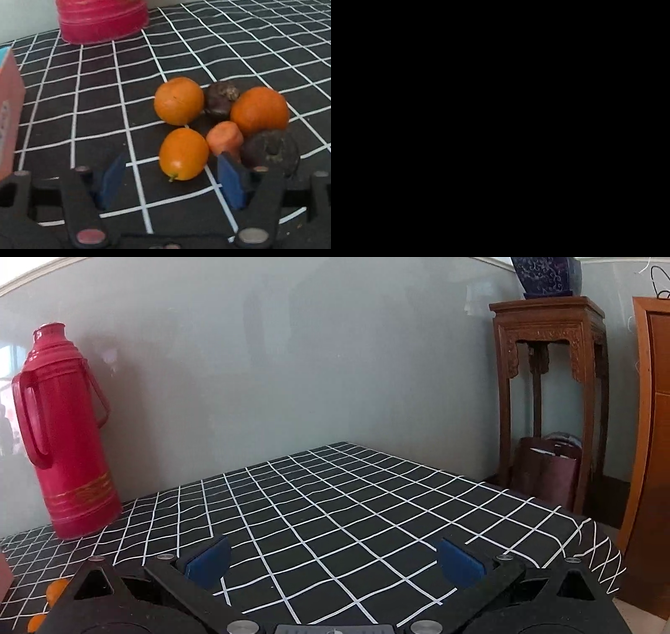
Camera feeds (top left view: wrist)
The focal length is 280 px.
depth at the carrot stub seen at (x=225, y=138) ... 0.168 meters.
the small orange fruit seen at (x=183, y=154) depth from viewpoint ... 0.158 meters.
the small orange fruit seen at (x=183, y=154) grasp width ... 0.033 meters.
